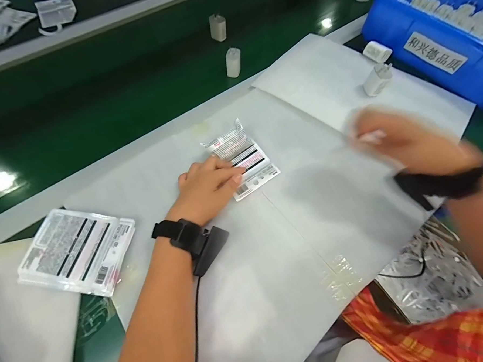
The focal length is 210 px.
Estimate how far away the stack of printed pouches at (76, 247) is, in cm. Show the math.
Edges: (31, 243), (124, 259)
Real size ≈ 14.3 cm
Apparent size = sqrt((124 - 31)^2 + (259 - 243)^2) = 94 px
Depth = focal length * real size / apparent size = 210 * 14.3 / 94 = 31.9 cm
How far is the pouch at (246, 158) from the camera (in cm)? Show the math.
Edges: (221, 135), (258, 188)
Real size ≈ 11.5 cm
Apparent size = sqrt((258 - 221)^2 + (188 - 135)^2) = 65 px
Depth = focal length * real size / apparent size = 210 * 11.5 / 65 = 37.2 cm
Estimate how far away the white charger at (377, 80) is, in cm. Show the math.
Edges: (390, 64), (368, 96)
Real size ≈ 8.3 cm
Apparent size = sqrt((390 - 368)^2 + (96 - 64)^2) = 39 px
Depth = focal length * real size / apparent size = 210 * 8.3 / 39 = 44.7 cm
